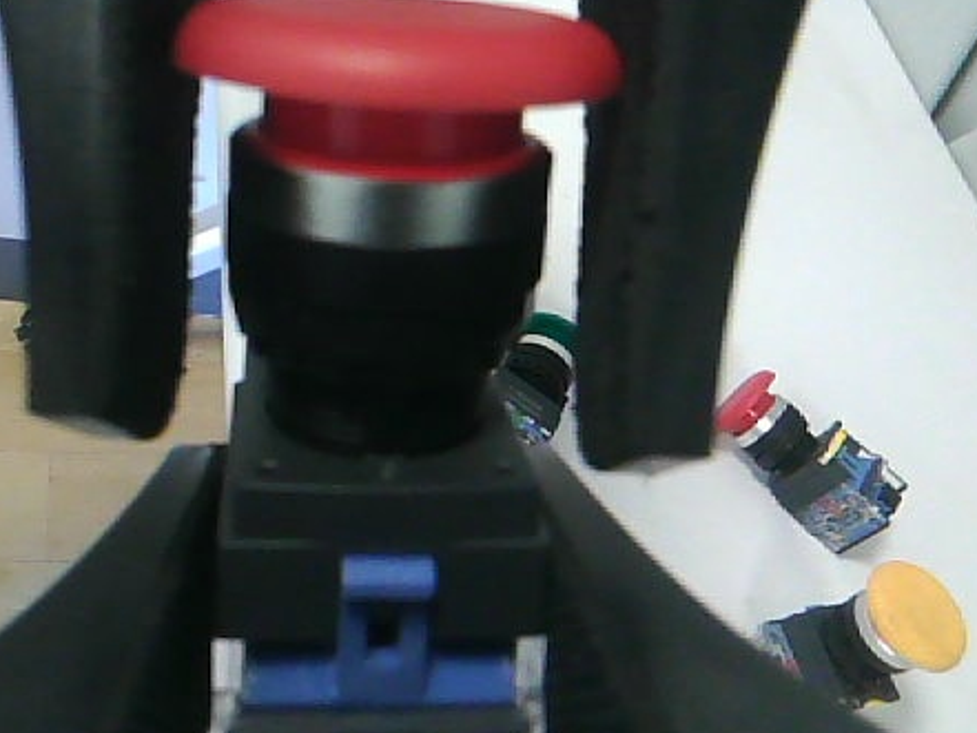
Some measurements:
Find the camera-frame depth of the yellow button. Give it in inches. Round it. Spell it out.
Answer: Fifteen inches
